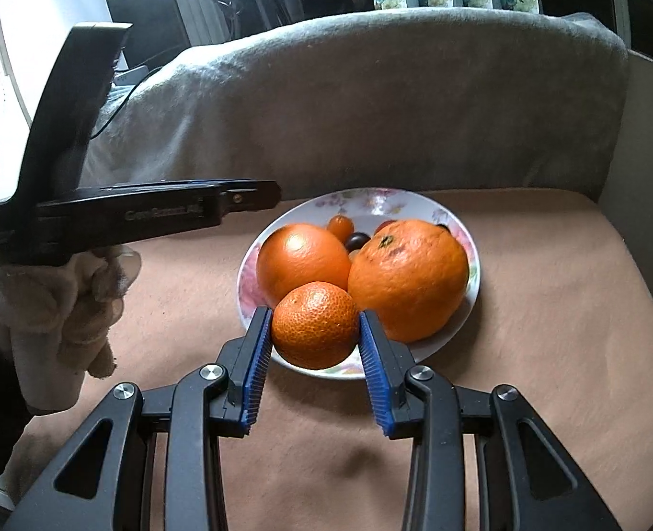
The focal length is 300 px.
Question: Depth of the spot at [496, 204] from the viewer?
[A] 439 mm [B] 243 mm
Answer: [B] 243 mm

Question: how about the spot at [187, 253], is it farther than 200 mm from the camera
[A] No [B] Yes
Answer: [B] Yes

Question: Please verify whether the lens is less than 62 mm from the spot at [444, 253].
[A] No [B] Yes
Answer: [A] No

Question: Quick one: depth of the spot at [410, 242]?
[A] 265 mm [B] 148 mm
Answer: [B] 148 mm

